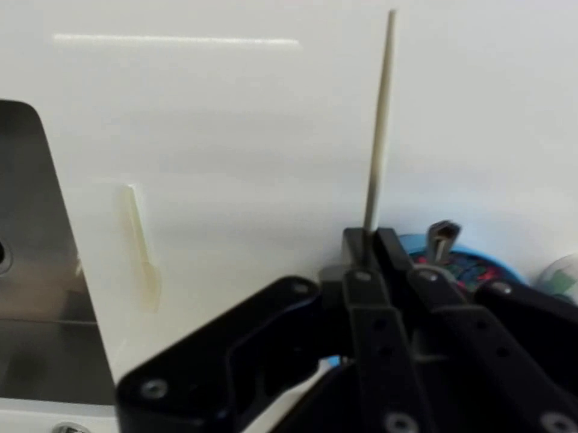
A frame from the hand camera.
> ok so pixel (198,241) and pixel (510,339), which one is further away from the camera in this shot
Pixel (198,241)
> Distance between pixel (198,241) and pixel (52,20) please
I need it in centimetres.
~21.3 centimeters
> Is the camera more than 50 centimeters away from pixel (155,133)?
No
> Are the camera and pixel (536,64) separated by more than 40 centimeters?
No
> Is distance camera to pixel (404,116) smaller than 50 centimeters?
Yes
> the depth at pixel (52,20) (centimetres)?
~32.7 centimeters
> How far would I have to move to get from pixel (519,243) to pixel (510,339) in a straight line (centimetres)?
~34.2 centimeters
